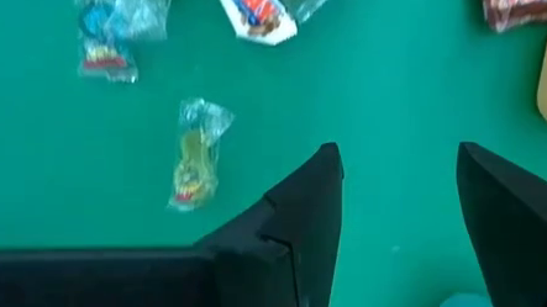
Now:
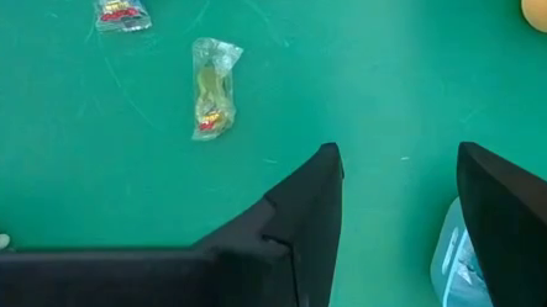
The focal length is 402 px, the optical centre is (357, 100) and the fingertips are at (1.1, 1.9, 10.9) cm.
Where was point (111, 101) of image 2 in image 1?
[82, 157]
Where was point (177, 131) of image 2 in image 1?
[150, 197]
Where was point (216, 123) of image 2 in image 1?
[195, 195]
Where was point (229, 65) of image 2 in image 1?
[217, 133]
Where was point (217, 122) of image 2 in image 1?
[196, 194]
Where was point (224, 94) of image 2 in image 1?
[207, 164]
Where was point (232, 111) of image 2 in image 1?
[214, 183]
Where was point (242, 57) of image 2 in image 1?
[233, 124]
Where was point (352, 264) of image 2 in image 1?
out of view
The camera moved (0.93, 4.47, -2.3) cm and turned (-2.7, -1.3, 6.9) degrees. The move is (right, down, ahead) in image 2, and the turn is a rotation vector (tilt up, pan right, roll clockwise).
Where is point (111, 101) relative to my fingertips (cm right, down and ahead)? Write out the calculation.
Match in image 1: (82, 157)
Lens distortion: small
Corrected for the turn = (82, 157) rotated by (2.7, 1.3, -6.9) degrees = (105, 168)
Parallax in y = 168 − 101 = 67 px
Pixels from centre = 168 − 100 = 68 px
Depth = (focal length × move down − pixels from centre × move ahead) ÷ parallax = (402 × 4.47 − 68 × (-2.3)) ÷ 67 = (1796.94 − (-156.4)) ÷ 67 = 1953.34 ÷ 67 = 29.2 cm
Right of the camera ≈ -18.0 cm
Down from the camera ≈ 0.1 cm
From the fingertips = (right, down, depth) − fingertips = (-18.0, 0.1, 29.2) − (1.1, 1.9, 10.9) = (-19.1, -1.8, 18.3) cm
Is that point where the fingertips would close? no
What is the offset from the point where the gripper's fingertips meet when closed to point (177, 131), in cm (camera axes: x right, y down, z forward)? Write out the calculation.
Match in image 1: (150, 197)
Lens distortion: small
Corrected for the turn = (150, 197) rotated by (2.7, 1.3, -6.9) degrees = (175, 199)
Parallax in y = 199 − 131 = 68 px
Pixels from centre = 199 − 100 = 99 px
Depth = (focal length × move down − pixels from centre × move ahead) ÷ parallax = (402 × 4.47 − 99 × (-2.3)) ÷ 68 = (1796.94 − (-227.7)) ÷ 68 = 2024.64 ÷ 68 = 29.8 cm
Right of the camera = (x − centre x) × depth ÷ focal length = (177 − 357) × 29.8 ÷ 402 = -13.3 cm
Down from the camera = (y − centre y) × depth ÷ focal length = (131 − 100) × 29.8 ÷ 402 = 2.3 cm
From the fingertips = (right, down, depth) − fingertips = (-13.3, 2.3, 29.8) − (1.1, 1.9, 10.9) = (-14.4, 0.4, 18.9) cm
Is that point where the fingertips would close? no
